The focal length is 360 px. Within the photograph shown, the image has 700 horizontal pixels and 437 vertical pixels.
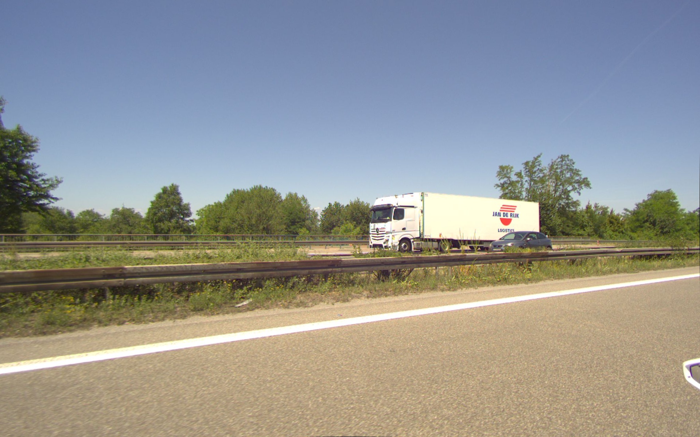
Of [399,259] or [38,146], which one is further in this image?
[38,146]

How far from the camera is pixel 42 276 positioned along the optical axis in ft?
17.0

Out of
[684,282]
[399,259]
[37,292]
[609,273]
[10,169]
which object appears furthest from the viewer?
[10,169]

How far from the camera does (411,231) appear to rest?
2418 cm

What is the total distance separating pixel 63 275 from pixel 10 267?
24.2 inches

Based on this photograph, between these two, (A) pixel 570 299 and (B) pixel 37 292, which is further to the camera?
(A) pixel 570 299

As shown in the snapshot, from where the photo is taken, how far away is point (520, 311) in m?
6.20

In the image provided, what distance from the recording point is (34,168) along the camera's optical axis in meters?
23.2

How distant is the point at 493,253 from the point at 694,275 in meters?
6.90

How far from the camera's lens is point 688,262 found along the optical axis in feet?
53.3

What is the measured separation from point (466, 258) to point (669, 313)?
4.46m

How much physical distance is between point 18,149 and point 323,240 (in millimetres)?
19643

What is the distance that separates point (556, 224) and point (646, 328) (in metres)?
54.1

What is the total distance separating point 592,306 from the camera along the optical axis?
678cm

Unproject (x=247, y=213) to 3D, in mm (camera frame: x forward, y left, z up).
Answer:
(67958, 20012, 1332)

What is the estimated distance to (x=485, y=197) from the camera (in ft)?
92.3

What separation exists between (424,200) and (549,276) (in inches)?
575

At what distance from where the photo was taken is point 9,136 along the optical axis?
2235 centimetres

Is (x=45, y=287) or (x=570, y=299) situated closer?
(x=45, y=287)

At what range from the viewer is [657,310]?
6.48m

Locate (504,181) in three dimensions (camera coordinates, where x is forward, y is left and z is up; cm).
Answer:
(5893, -2486, 631)

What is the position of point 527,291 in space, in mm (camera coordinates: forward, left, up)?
(8015, -3904, -1518)

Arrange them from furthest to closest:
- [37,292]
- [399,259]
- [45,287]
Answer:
[399,259] > [37,292] > [45,287]
